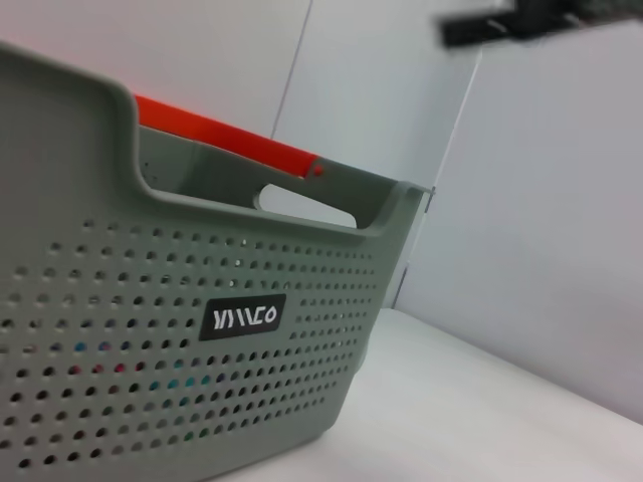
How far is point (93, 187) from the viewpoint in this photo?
22.6 centimetres

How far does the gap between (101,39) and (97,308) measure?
0.982ft

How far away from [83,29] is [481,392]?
534mm

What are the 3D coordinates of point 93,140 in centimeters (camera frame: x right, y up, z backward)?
(-7.9, 3.7, -21.9)

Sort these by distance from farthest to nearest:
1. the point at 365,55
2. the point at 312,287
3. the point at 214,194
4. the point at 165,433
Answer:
the point at 365,55, the point at 214,194, the point at 312,287, the point at 165,433

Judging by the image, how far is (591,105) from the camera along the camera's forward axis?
82.8cm

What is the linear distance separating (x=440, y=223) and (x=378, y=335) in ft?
0.81

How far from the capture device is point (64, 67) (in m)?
0.20

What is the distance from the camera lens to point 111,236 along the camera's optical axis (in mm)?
239

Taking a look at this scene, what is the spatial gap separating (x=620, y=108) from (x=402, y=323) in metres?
0.41

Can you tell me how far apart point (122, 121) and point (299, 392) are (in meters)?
0.22

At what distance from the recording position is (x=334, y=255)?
35.6 centimetres

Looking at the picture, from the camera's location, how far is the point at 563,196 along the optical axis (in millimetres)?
845

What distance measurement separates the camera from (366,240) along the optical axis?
0.38 m

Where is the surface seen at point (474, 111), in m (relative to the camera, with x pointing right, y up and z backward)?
(0.238, 0.199, -0.918)

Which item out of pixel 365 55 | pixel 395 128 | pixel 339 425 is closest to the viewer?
pixel 339 425

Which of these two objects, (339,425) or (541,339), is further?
(541,339)

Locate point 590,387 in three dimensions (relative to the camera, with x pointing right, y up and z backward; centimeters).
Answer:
(36.5, -18.9, -82.0)

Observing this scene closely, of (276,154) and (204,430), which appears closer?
(204,430)

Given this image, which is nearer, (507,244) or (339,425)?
(339,425)

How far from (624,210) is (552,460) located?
1.297 ft

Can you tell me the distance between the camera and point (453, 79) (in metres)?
0.88

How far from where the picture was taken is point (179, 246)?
10.41 inches
